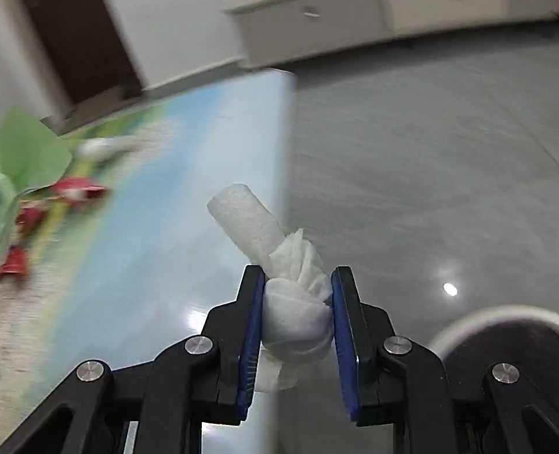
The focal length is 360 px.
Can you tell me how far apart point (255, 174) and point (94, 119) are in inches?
81.92

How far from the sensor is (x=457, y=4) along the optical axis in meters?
1.158

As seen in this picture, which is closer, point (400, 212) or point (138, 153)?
point (138, 153)

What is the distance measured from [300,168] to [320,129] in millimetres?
201

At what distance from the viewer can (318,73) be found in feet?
4.782

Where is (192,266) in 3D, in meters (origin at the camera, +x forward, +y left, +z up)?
(0.255, 0.063, -0.030)

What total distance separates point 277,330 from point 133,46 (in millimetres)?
1878

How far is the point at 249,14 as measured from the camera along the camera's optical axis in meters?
1.209

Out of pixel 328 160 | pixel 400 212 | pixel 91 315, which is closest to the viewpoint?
pixel 91 315

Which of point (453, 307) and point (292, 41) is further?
point (292, 41)

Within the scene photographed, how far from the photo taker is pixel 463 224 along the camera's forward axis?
0.737 meters

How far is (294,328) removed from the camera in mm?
103

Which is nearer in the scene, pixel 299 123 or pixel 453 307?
pixel 453 307

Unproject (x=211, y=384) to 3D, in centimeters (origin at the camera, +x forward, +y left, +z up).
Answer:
(7.4, 1.5, -3.6)

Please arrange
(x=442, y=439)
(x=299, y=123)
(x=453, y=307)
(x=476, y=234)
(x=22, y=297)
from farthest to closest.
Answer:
(x=299, y=123), (x=476, y=234), (x=453, y=307), (x=22, y=297), (x=442, y=439)

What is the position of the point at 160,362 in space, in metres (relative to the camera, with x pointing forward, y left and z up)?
(0.076, 0.027, -0.032)

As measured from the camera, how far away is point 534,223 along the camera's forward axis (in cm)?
67.0

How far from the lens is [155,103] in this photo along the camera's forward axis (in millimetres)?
498

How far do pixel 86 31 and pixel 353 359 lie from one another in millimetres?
2646

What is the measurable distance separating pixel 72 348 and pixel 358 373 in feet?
0.792

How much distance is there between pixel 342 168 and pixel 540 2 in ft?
4.424

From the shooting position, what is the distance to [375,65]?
1377 mm

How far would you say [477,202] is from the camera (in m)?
0.764
